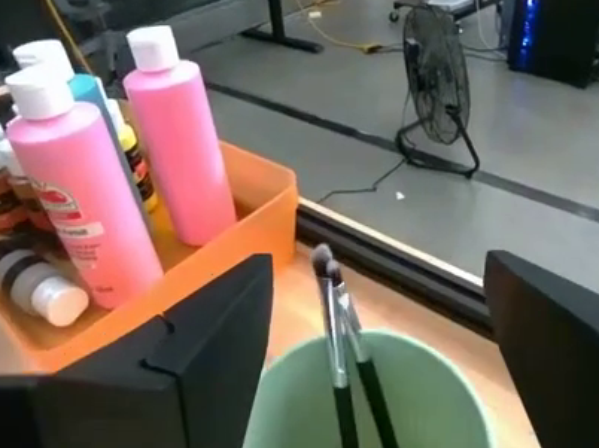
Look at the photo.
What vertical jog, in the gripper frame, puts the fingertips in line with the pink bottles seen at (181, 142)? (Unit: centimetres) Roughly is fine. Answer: Down by 3 cm
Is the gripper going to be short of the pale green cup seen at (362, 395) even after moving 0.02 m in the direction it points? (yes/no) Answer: Yes
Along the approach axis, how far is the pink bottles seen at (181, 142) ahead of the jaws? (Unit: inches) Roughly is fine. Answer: Approx. 9 in
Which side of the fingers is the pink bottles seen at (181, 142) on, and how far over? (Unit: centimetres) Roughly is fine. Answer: Left by 12 cm
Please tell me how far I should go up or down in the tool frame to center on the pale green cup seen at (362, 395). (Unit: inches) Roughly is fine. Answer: Down by 3 in
